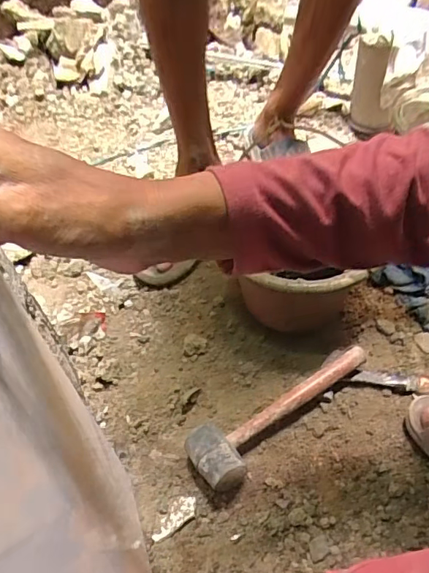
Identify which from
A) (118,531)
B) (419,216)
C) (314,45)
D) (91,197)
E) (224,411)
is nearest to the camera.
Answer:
(91,197)

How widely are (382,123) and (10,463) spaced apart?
1236mm

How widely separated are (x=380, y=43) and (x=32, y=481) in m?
1.132

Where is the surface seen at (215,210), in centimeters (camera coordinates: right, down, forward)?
(0.1, -3.6, 28.9)

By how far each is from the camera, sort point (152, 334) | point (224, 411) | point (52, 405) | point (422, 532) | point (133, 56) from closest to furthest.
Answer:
1. point (52, 405)
2. point (422, 532)
3. point (224, 411)
4. point (152, 334)
5. point (133, 56)

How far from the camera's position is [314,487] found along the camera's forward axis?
59.3 cm

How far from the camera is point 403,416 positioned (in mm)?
651

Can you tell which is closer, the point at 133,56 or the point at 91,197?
the point at 91,197

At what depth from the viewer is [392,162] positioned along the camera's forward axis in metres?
0.324

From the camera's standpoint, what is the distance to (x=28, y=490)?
26.7 centimetres

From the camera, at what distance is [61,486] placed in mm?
327

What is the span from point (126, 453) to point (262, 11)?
4.693 ft

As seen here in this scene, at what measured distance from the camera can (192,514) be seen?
23.81 inches

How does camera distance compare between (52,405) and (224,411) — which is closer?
(52,405)

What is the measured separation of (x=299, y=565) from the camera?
20.65 inches

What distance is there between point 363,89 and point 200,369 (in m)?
0.805

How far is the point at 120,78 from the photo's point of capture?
1491 millimetres

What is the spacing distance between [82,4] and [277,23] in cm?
56.8

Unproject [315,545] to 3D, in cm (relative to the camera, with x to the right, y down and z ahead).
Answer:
(12.9, 33.7, 53.6)

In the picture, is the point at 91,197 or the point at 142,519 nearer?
the point at 91,197

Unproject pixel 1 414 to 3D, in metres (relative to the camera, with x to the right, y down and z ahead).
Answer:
(-0.126, 0.079, 0.273)

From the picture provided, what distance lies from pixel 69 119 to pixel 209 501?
1164mm

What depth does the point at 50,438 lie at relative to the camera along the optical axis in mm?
344
